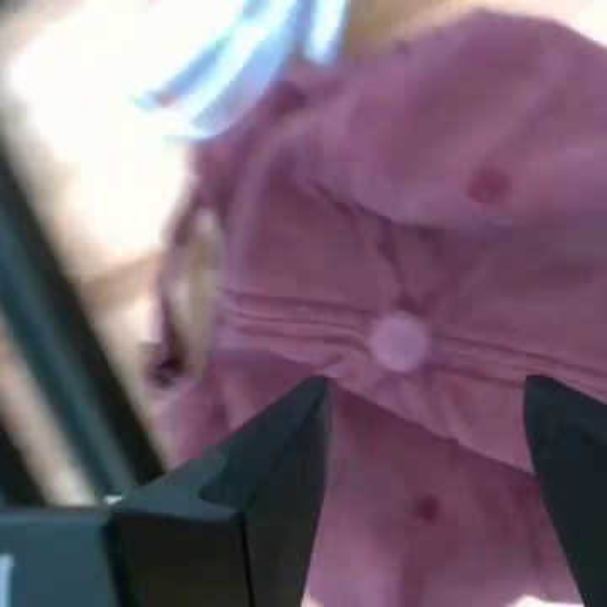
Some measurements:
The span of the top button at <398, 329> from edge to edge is 1.6 cm.
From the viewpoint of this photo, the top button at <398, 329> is 14.6 cm away.
